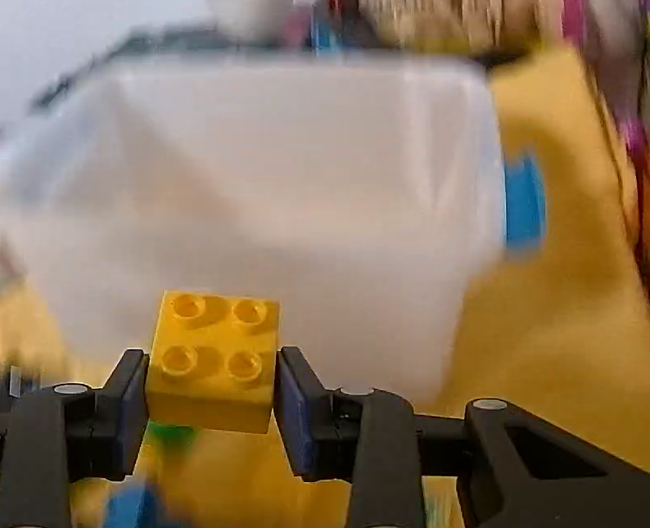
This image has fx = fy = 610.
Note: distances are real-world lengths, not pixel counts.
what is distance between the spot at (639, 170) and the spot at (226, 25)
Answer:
41.4 centimetres
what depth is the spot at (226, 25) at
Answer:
58.0 centimetres
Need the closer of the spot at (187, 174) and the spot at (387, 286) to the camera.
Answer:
the spot at (387, 286)
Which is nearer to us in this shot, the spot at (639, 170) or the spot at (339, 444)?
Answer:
the spot at (339, 444)
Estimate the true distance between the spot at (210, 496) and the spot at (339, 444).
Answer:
21.5 centimetres
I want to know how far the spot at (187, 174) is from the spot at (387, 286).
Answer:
21.6 centimetres
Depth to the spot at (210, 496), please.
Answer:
28.5 centimetres
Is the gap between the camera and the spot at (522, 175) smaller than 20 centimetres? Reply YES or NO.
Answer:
NO
